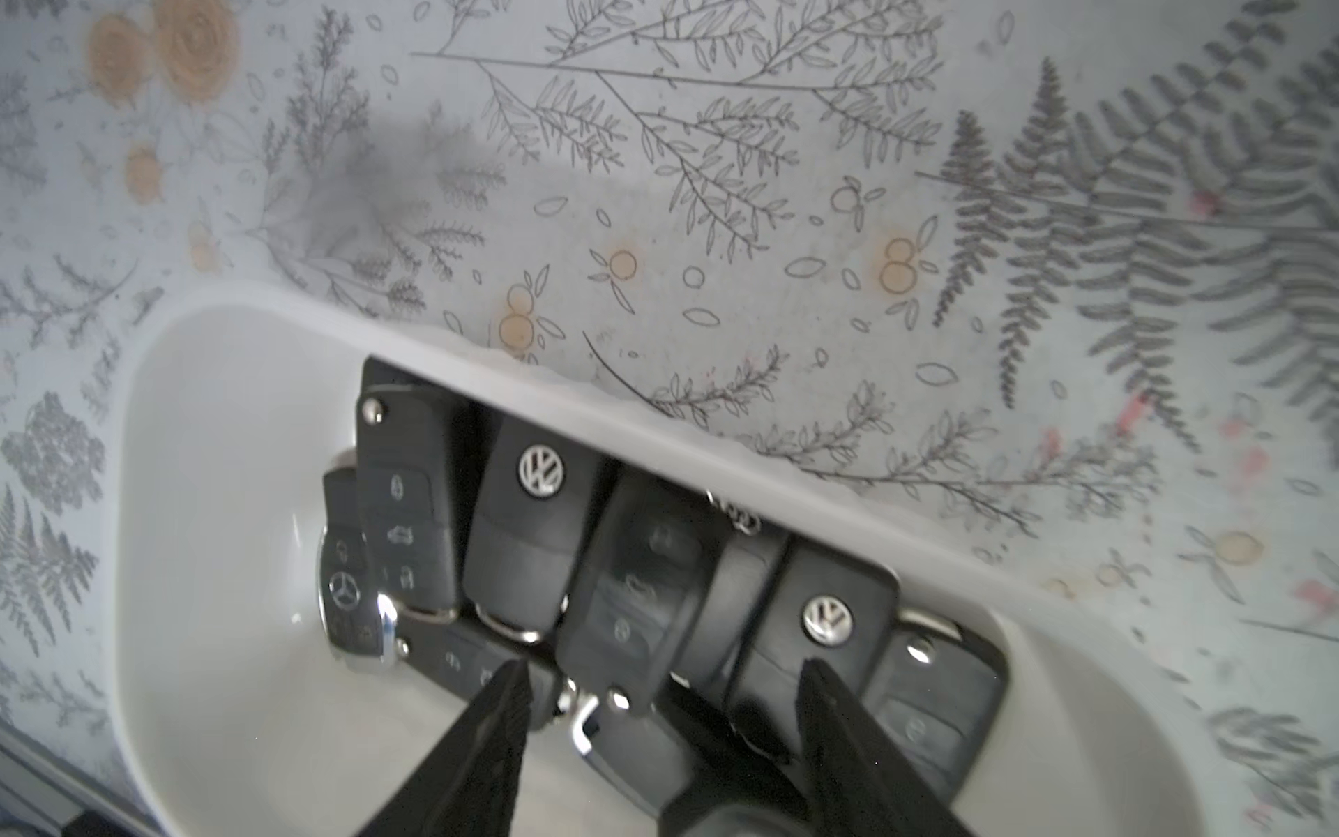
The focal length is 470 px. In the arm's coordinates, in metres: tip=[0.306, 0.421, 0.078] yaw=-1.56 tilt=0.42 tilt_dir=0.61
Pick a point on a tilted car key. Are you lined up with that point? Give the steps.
Tilted car key: pixel (639, 593)
Where the gripper would land: (688, 622)
Offset right in the image ≈ -0.013 m
Offset up in the image ≈ 0.005 m
Image right, in the arm's axes = (cos(yaw), sin(yaw)) = (cos(-1.56), sin(-1.56)) = (0.011, -1.000)
Image up, in the arm's axes = (-sin(yaw), cos(yaw)) = (1.000, 0.011)
Move = offset right × image right + offset up × image up = -0.013 × (0.011, -1.000) + 0.005 × (1.000, 0.011) = (0.005, 0.013) m
New position = tip + move = (0.306, 0.421) + (0.005, 0.013) = (0.311, 0.434) m
Distance to move = √(0.005² + 0.013²) = 0.014 m
Lined up (within 0.02 m)? 0.014 < 0.02, so yes
